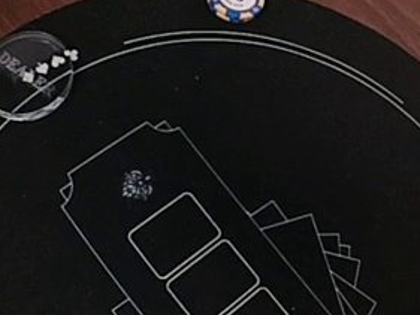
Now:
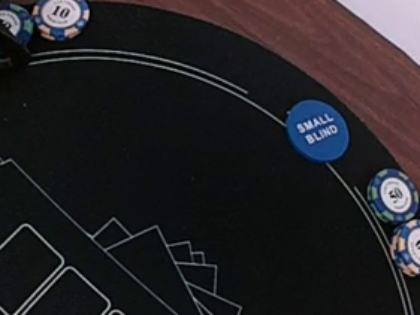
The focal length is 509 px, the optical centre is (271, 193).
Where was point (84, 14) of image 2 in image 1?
[259, 1]
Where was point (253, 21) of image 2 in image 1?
[411, 35]
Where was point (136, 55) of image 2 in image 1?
[304, 49]
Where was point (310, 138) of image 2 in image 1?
out of view
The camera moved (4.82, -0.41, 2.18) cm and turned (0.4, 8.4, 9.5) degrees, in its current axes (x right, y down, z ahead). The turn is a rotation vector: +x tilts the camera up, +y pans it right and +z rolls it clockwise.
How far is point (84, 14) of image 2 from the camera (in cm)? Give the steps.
Match in image 1: (259, 1)
Lens distortion: too large to triangulate
Estimated depth ≈ 31.9 cm
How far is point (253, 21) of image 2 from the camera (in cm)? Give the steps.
Match in image 1: (411, 35)
Lens distortion: too large to triangulate
Estimated depth ≈ 38.1 cm
